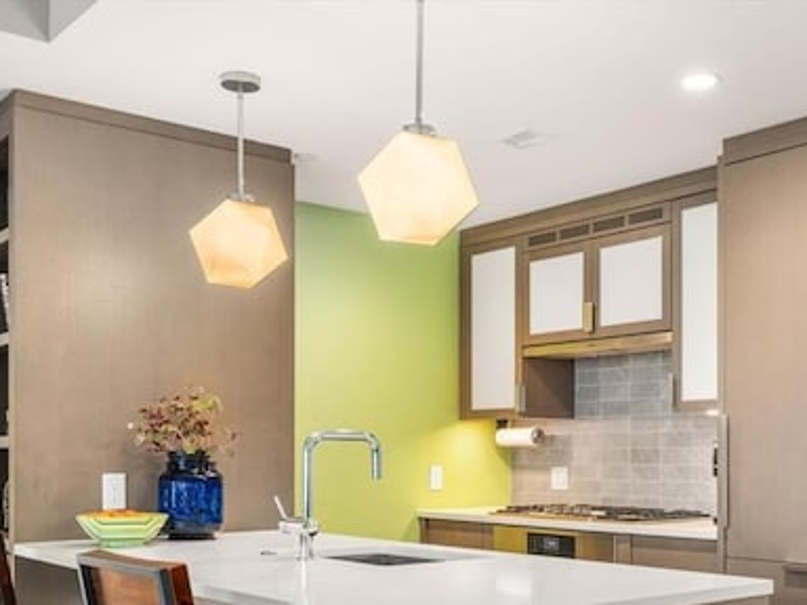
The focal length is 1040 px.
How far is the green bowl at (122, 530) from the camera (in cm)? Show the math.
Edge pixels: (76, 520), (167, 520)
True size: about 27.9 cm
Apparent size = 167 - 76 = 91 px
Distance = focal length * true size / apparent size = 1040 * 27.9 / 91 = 318.9 cm
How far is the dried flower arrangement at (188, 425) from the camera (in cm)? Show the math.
Edge pixels: (126, 428), (236, 431)
True size: about 36.5 cm
Apparent size = sqrt((236 - 126)^2 + (431 - 428)^2) = 110 px
Distance = focal length * true size / apparent size = 1040 * 36.5 / 110 = 345.1 cm
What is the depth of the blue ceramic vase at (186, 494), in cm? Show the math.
Edge pixels: (198, 449), (198, 539)
True size: about 29.5 cm
Apparent size = 539 - 449 = 90 px
Distance = focal length * true size / apparent size = 1040 * 29.5 / 90 = 340.9 cm
